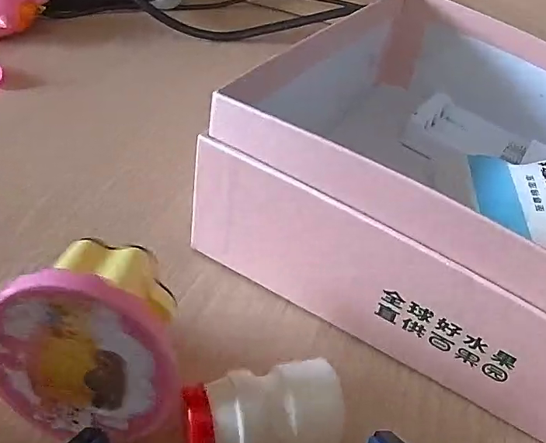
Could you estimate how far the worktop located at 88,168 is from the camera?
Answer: 25.1 cm
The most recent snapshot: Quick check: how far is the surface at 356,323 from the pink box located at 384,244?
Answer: 3.7 cm
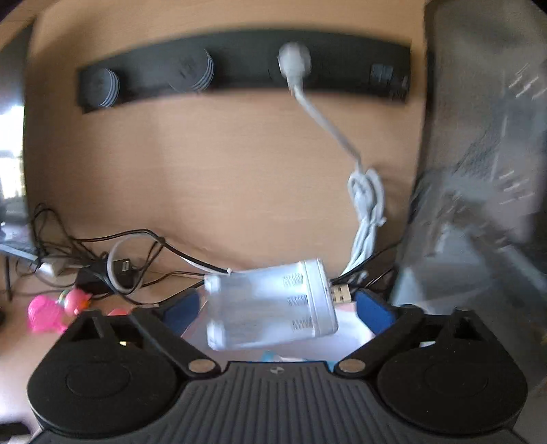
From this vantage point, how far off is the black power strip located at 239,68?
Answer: 26.6 cm
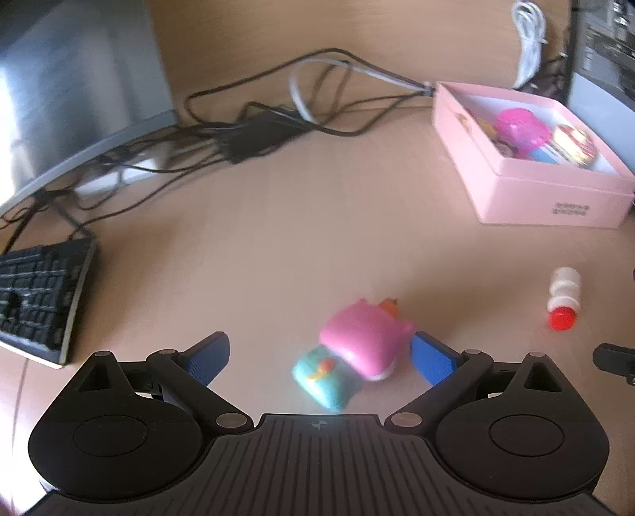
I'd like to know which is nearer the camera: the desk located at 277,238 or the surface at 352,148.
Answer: The desk located at 277,238
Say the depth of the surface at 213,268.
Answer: 24.2 cm
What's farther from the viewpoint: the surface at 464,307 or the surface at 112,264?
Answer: The surface at 112,264
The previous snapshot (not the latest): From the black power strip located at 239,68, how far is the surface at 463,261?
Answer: 32.2 cm
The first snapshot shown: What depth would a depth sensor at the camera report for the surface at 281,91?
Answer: 21.9 cm
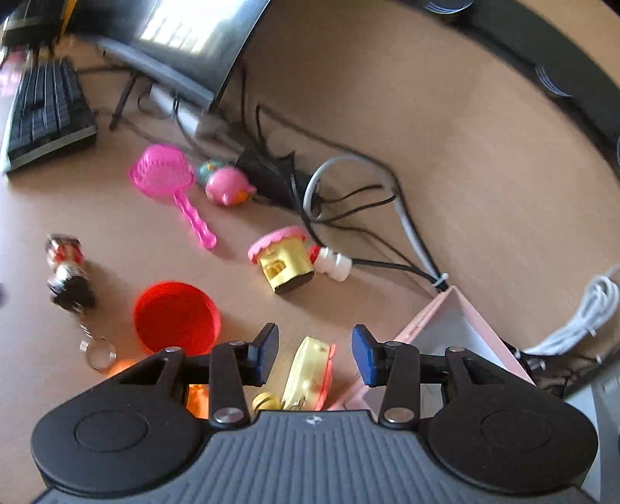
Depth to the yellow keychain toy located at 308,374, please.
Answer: 17.9 cm
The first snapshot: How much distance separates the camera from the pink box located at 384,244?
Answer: 16.8 cm
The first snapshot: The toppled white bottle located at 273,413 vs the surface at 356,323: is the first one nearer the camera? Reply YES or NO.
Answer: YES
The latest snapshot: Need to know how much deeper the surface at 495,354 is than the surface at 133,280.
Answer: 5.6 cm
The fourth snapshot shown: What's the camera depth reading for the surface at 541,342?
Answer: 29.1 cm
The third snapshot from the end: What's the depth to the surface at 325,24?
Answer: 23.3 cm
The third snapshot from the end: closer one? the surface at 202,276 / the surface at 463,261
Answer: The surface at 463,261
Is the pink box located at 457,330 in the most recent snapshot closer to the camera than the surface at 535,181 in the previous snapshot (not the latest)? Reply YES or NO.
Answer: NO
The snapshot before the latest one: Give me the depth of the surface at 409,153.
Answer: 31.2 cm
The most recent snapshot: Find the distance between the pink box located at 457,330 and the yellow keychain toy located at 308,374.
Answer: 19.1 cm
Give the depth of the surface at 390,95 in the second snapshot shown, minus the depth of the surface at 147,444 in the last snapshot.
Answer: 21.4 cm
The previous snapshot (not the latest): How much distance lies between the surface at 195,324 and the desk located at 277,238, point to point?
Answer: 10.0 cm
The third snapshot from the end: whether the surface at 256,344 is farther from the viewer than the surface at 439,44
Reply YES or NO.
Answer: NO
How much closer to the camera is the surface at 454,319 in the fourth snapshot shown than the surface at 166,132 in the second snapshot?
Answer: 4.2 cm
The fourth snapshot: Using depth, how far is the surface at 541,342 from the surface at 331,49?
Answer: 48.5 cm
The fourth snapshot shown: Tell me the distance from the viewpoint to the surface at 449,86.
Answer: 25.7 cm
